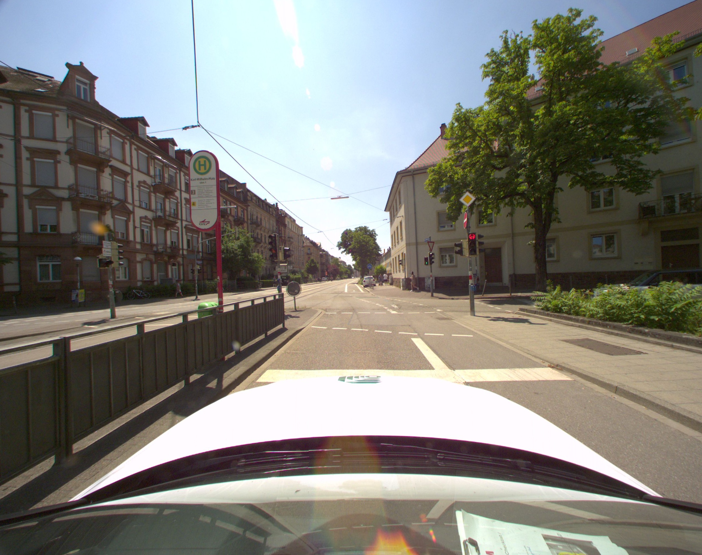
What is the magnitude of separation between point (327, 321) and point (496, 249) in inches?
685

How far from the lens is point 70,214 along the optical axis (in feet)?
68.4

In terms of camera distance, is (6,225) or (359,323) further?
(6,225)

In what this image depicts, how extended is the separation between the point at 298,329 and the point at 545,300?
7862 mm

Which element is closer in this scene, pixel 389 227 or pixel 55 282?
pixel 55 282

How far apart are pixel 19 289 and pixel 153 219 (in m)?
11.3

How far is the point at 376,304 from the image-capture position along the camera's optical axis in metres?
13.9

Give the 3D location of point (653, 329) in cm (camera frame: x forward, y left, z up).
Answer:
(529, -599, -106)

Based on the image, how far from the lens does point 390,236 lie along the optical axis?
115ft

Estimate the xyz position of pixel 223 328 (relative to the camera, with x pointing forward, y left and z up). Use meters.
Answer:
(4.49, 2.26, -0.89)

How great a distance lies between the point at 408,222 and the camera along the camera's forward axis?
2319 cm

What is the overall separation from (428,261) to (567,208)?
32.9 ft

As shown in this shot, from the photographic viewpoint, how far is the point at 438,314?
10.4 metres

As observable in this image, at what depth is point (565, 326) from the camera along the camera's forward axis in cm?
703

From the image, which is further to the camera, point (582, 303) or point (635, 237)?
point (635, 237)

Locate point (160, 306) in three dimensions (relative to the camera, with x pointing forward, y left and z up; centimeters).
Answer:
(1746, 1302, -201)

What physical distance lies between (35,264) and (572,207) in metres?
39.3

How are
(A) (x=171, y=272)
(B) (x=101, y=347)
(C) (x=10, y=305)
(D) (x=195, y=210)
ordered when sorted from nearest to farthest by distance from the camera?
1. (B) (x=101, y=347)
2. (D) (x=195, y=210)
3. (C) (x=10, y=305)
4. (A) (x=171, y=272)

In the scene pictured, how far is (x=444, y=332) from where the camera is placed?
276 inches

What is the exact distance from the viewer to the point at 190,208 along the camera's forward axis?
462 cm

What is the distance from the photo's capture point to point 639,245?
51.9 feet

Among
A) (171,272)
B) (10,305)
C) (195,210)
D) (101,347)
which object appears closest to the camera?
(101,347)

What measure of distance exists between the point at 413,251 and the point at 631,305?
17252 millimetres
